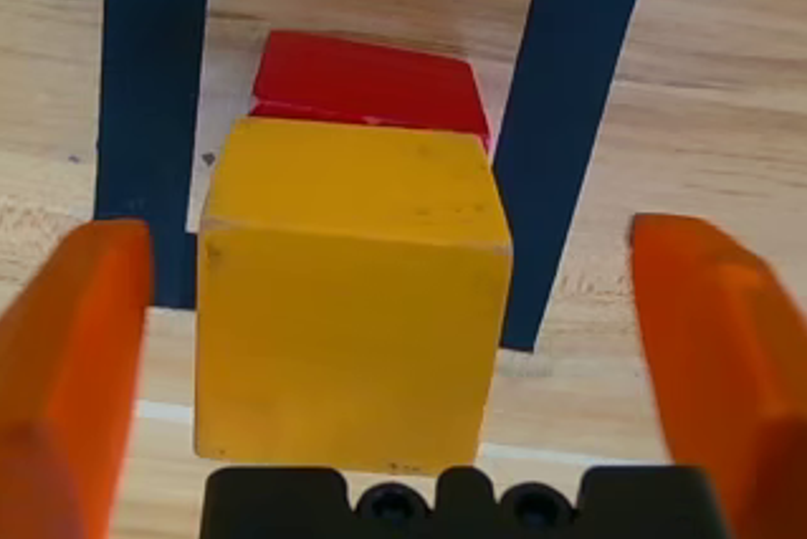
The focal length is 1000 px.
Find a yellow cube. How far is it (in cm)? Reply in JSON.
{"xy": [355, 244], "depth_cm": 12.3}
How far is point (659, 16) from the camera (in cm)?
19.4
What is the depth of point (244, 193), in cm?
13.0
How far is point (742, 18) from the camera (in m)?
0.194
